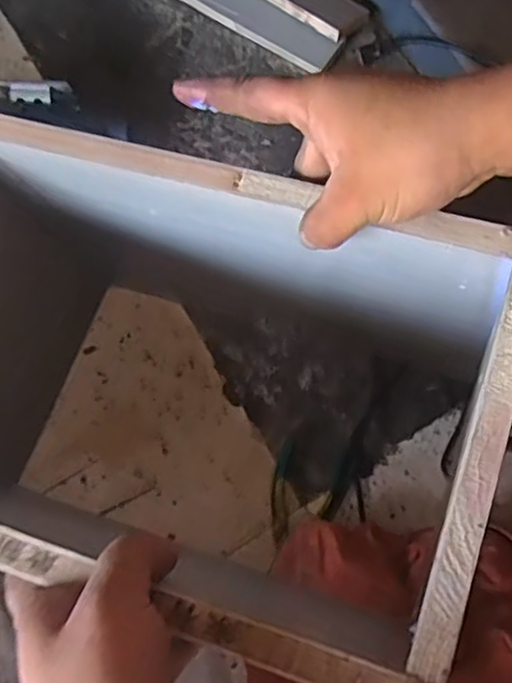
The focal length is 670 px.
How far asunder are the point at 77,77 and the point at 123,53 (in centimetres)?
6.9

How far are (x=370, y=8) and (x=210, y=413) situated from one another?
0.59 meters

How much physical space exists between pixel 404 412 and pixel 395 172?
49.1 centimetres

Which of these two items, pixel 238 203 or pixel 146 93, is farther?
pixel 146 93

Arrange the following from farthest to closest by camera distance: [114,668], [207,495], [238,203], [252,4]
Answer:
[252,4] → [207,495] → [238,203] → [114,668]

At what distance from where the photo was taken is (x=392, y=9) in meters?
0.89

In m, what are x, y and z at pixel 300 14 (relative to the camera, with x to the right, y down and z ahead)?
(0.061, -0.432, 0.882)

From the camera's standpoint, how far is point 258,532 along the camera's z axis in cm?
72.8

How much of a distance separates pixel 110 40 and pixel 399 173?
766mm

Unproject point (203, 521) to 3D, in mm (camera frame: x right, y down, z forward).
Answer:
(-52, 193, 739)

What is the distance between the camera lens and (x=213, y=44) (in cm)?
93.3

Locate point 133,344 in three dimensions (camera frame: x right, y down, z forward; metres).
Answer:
(-0.138, 0.003, 0.814)

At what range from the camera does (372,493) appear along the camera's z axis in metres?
0.73

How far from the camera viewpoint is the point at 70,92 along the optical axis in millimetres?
878

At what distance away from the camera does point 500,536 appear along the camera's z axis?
2.094 feet

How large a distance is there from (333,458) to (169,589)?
0.46m

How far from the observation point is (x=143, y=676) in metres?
0.28

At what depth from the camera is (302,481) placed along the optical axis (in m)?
0.75

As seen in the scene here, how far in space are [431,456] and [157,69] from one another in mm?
630

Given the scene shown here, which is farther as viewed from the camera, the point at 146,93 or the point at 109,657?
the point at 146,93

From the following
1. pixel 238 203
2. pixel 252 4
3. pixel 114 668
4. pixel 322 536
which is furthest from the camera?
pixel 252 4

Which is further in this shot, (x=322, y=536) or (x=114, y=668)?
(x=322, y=536)

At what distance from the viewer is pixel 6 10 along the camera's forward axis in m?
0.98
